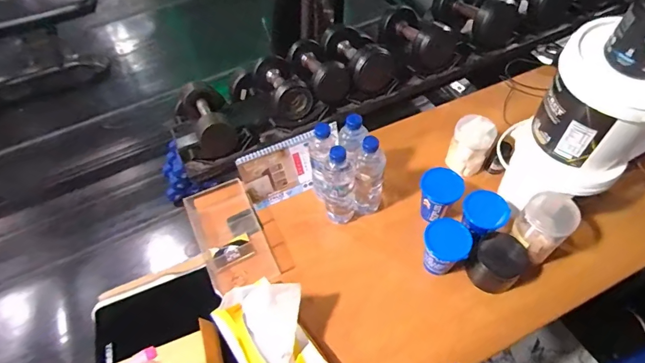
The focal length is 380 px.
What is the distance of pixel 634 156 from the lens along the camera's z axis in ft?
3.142

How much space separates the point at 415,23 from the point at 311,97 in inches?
18.33

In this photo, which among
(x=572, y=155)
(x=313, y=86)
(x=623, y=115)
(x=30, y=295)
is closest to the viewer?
(x=623, y=115)

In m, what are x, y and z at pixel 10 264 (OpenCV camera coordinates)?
(-1.574, 0.418, 2.007)

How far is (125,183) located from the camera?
7.137 ft

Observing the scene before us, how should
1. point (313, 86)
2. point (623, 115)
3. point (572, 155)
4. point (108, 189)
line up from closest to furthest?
point (623, 115) < point (572, 155) < point (313, 86) < point (108, 189)

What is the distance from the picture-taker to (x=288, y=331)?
0.670 meters

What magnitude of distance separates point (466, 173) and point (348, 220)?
0.316 metres

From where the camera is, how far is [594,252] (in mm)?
796

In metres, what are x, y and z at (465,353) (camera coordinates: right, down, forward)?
(0.277, 0.333, 0.724)

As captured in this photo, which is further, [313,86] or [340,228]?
[313,86]

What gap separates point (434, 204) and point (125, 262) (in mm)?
1574

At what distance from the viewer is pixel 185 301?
0.862 metres

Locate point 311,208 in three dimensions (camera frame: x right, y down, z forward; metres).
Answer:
(-0.027, 0.066, 0.941)

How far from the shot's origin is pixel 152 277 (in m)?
0.938

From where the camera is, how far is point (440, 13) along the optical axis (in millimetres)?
1259

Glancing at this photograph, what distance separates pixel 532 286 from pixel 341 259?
409 mm

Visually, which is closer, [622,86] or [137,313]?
[622,86]

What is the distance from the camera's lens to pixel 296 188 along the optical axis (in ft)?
3.126

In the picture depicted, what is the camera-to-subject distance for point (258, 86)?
45.27 inches

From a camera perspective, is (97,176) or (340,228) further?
(97,176)

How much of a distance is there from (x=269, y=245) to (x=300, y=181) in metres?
0.175

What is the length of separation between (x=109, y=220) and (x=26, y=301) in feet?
1.610
